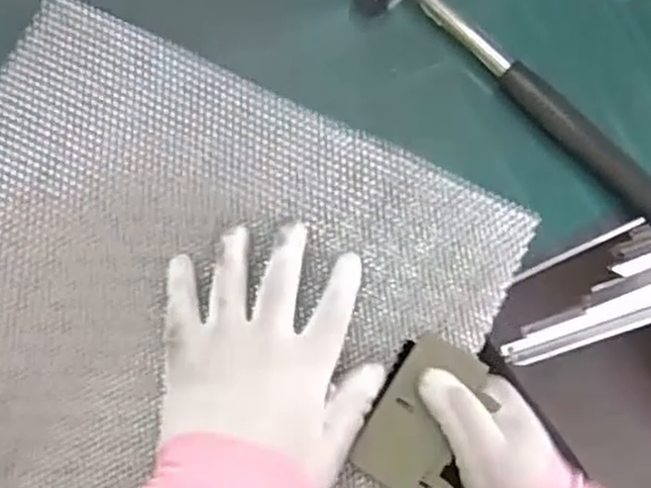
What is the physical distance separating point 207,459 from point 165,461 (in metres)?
0.025

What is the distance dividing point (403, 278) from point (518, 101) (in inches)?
5.34

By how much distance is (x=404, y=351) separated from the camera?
1.391ft

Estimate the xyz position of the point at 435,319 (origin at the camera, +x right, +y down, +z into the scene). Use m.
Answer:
(0.063, 0.044, 0.431)

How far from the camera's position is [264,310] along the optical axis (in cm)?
40.4

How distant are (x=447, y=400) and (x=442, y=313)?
57 mm

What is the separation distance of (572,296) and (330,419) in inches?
13.62

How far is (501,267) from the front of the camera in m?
0.438

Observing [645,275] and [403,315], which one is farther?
[645,275]

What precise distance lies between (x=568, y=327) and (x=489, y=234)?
0.284 metres

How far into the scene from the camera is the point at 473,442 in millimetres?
393

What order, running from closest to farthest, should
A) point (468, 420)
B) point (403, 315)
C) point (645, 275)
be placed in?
point (468, 420) → point (403, 315) → point (645, 275)

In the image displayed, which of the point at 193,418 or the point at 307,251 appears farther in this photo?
the point at 307,251

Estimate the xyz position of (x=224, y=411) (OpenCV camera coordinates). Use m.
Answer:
(-0.051, 0.085, 0.376)

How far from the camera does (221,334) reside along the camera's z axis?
1.290 ft

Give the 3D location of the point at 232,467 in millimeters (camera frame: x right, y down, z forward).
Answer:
(-45, 110, 362)

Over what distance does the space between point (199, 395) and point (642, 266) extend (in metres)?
0.420

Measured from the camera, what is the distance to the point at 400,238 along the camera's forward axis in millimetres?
449

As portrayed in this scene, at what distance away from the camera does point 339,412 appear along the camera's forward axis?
0.391m

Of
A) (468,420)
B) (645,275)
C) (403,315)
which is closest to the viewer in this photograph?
(468,420)

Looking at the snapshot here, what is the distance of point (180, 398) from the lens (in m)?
0.388

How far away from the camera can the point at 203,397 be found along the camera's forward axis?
0.383m

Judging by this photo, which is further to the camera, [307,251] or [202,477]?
[307,251]
